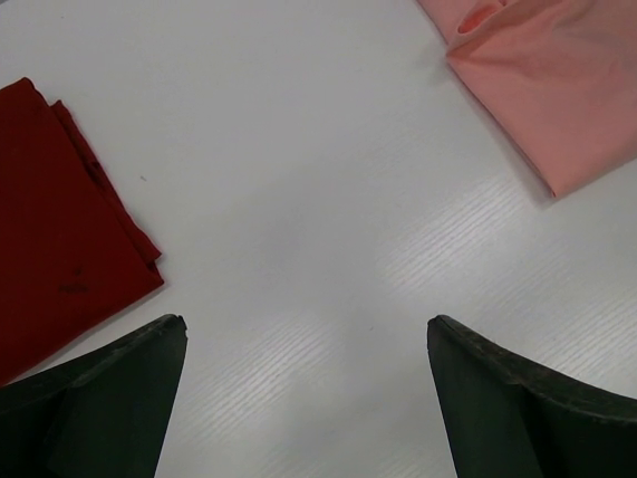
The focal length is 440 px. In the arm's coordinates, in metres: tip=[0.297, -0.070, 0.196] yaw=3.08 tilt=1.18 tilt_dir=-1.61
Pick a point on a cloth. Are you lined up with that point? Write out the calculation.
Cloth: pixel (573, 75)
Spot straight below the gripper: (329, 365)
Offset right in the picture ≈ 0.208 m
Offset up in the picture ≈ 0.235 m
Picture right, in the arm's axes = (cos(yaw), sin(yaw)) = (cos(3.08), sin(3.08)) = (-0.998, 0.062)
Picture up, in the arm's axes = (-sin(yaw), cos(yaw)) = (-0.062, -0.998)
Move = offset right × picture right + offset up × picture up = 0.208 × (-0.998, 0.062) + 0.235 × (-0.062, -0.998) = (-0.222, -0.222) m
Goal = tip + move = (0.297, -0.070) + (-0.222, -0.222) = (0.075, -0.292) m
Distance to move = √((-0.222)² + (-0.222)²) = 0.314 m
Lined up (within 0.02 m)? 0.314 ≥ 0.02, so no
